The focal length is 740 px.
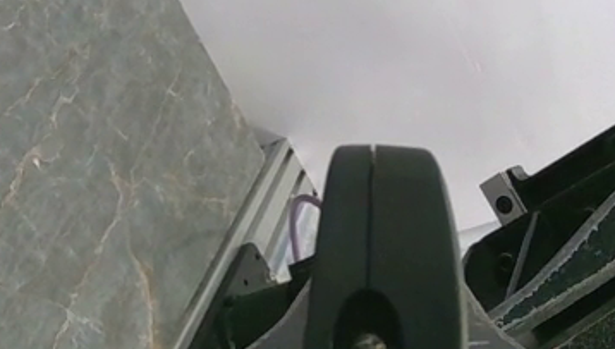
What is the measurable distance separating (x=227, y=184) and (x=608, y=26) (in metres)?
0.41

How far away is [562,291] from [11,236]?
13.61 inches

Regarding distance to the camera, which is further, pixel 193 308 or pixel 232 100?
pixel 232 100

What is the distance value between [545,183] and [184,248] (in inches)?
15.72

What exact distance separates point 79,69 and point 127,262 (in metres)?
0.14

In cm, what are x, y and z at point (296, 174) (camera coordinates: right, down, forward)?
(-1.0, 0.0, 83.9)

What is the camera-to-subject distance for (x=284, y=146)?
2.748 ft

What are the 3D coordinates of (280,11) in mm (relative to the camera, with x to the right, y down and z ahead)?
(-26, -170, 780)

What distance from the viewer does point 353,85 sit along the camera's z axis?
2.637ft

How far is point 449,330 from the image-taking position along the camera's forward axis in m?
0.07

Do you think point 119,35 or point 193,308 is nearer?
point 193,308

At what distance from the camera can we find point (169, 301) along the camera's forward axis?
54.5 cm

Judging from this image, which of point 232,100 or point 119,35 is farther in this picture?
point 232,100

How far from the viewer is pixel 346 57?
792mm

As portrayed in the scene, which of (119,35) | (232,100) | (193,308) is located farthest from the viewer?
(232,100)

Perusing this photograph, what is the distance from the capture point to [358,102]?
0.81 meters

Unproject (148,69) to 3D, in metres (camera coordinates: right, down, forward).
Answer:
(-0.130, -0.087, 0.636)

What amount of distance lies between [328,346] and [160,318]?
48.4cm

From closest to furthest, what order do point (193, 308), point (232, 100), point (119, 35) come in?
point (193, 308), point (119, 35), point (232, 100)

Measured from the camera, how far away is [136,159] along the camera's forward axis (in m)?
0.57

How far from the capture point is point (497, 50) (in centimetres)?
75.8

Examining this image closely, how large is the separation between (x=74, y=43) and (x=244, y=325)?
0.24 meters

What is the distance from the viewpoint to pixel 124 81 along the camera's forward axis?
0.59 m
